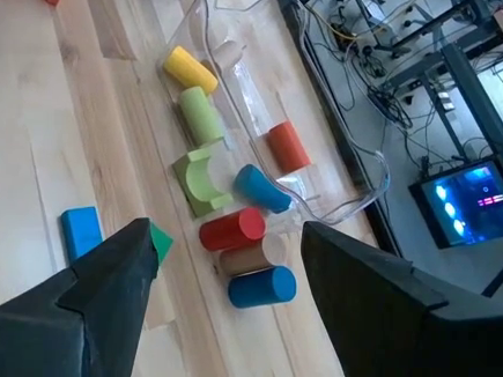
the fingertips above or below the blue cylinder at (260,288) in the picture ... above
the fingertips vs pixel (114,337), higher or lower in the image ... higher
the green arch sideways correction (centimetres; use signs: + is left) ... 0.6
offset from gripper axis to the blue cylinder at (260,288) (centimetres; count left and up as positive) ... [-4.6, -15.6]
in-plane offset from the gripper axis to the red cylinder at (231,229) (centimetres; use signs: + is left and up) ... [-2.0, -10.9]
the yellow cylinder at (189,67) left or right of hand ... left
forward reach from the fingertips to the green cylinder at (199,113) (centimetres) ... 28.9
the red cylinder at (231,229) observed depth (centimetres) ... 33.2
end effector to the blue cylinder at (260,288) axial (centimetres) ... 17.6
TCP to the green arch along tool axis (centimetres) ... 25.2
